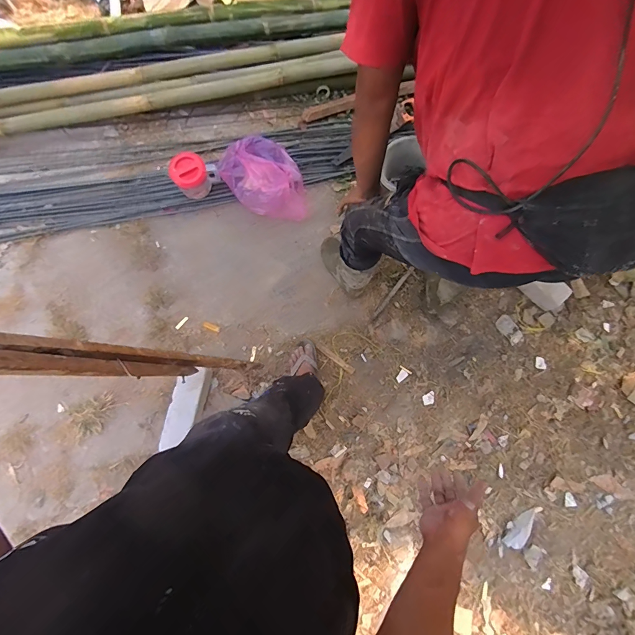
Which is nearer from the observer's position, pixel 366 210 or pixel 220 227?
pixel 366 210

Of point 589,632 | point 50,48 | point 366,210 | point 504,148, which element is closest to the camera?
point 504,148

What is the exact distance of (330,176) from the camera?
153.9 cm

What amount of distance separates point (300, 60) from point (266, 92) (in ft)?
0.631

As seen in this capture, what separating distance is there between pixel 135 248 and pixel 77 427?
0.699 metres

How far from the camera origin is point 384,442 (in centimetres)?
135.1

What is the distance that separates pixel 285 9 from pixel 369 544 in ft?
7.277

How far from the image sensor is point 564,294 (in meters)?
1.370

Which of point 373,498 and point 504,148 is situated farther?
point 373,498

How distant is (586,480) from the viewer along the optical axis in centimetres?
134.1

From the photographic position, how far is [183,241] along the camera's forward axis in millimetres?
1451

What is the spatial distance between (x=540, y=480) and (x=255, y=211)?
1.514 meters

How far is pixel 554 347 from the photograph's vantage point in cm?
146.7

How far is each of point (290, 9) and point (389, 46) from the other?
4.507 feet

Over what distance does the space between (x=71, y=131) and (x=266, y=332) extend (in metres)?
1.169

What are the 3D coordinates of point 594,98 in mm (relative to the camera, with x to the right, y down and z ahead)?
(379, -300, 485)

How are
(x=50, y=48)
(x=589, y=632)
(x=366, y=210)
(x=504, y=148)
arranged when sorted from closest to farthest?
(x=504, y=148) → (x=366, y=210) → (x=589, y=632) → (x=50, y=48)

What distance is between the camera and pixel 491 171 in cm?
51.4

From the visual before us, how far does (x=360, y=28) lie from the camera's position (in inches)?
22.89

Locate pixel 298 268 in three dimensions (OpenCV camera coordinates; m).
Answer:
(-0.078, -0.200, 1.455)

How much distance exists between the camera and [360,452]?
1.339 metres

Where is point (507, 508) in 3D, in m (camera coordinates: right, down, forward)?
(0.706, 0.711, 1.318)

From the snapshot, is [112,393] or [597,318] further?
[597,318]
